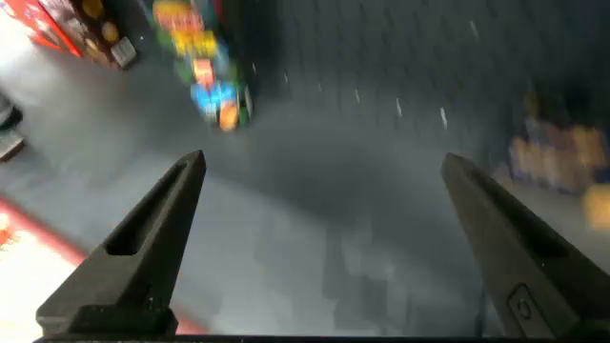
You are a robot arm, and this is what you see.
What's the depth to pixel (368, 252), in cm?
Pixel (368, 252) sits about 31.7 cm away.
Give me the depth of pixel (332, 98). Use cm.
The depth is 42.9 cm.
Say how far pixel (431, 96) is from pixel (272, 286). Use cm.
Roughly 27.3 cm.
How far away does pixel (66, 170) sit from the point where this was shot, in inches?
Somewhere near 15.7 in.
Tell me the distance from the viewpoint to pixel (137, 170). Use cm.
It's about 38.2 cm away.
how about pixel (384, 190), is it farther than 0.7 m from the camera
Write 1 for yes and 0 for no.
0
